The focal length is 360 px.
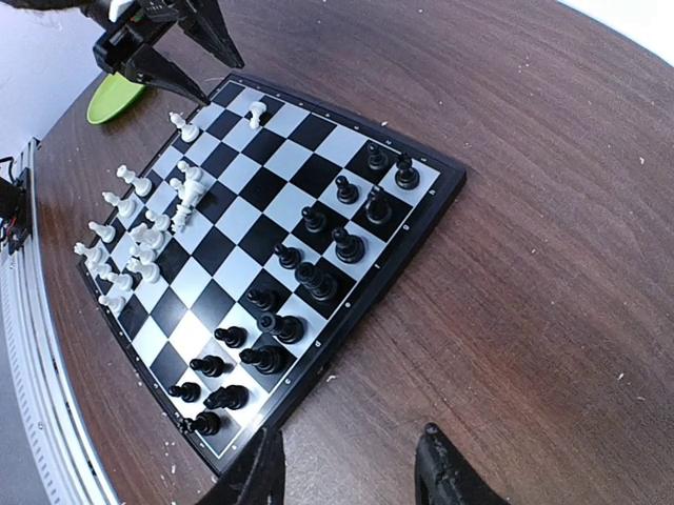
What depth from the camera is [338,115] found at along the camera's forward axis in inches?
11.25

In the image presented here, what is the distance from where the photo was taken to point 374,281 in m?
0.23

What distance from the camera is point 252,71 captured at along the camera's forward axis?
1.215ft

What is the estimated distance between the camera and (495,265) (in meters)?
0.23

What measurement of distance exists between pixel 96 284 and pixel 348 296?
0.858 ft

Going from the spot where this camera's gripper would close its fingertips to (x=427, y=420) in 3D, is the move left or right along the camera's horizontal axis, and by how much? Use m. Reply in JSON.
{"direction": "right", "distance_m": 0.051}

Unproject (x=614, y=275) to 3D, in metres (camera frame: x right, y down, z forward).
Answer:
(0.188, 0.017, 0.198)

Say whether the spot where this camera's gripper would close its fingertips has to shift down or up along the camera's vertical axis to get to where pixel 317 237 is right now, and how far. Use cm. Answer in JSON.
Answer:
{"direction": "up", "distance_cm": 6.3}

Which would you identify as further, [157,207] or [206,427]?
[157,207]

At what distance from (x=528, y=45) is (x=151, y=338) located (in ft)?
1.45

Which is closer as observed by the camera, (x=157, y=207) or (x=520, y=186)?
(x=520, y=186)

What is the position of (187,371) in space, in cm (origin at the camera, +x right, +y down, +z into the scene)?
(-11.5, 9.1, 23.9)

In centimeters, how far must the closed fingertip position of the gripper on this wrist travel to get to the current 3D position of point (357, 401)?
13.4

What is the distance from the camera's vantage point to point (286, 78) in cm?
34.7

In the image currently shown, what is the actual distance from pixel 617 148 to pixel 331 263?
0.824 feet

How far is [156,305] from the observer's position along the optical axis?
0.27m

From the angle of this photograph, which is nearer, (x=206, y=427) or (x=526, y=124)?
(x=206, y=427)

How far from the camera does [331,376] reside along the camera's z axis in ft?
0.75

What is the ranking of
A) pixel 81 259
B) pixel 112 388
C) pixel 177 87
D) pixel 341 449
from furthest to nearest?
pixel 81 259 → pixel 112 388 → pixel 177 87 → pixel 341 449

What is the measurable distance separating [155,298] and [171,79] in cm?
17.6

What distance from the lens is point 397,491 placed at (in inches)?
7.46

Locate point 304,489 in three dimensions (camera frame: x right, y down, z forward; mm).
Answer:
(-25, 162, 204)

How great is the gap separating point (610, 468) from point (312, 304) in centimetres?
23.2

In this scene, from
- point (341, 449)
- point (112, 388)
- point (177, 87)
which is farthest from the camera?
point (112, 388)

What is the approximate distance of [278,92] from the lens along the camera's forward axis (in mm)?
318

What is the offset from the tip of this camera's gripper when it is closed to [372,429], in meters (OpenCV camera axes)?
(0.017, 0.061, 0.117)

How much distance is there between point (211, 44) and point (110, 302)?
24.0cm
